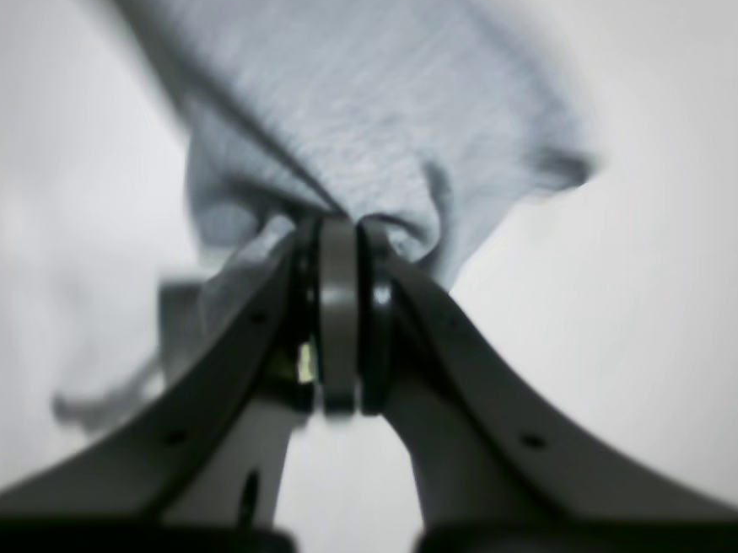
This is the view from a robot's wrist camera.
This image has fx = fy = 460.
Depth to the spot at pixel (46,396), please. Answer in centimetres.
23.8
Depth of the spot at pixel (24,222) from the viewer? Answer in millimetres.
215
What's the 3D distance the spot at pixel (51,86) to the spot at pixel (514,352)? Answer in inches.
11.9
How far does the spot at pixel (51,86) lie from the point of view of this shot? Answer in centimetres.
20.4
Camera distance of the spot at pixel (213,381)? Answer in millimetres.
69
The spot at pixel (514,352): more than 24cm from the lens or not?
yes
